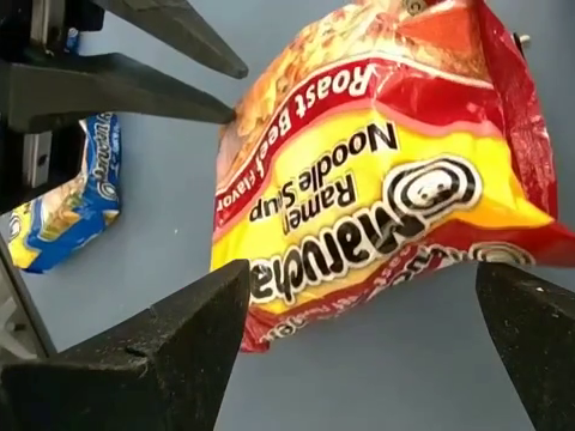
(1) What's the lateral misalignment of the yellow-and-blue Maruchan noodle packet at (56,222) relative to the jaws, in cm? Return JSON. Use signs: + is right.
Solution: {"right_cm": -18.7}
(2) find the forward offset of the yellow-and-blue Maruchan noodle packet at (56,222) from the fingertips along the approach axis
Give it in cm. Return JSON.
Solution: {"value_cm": 13.3}
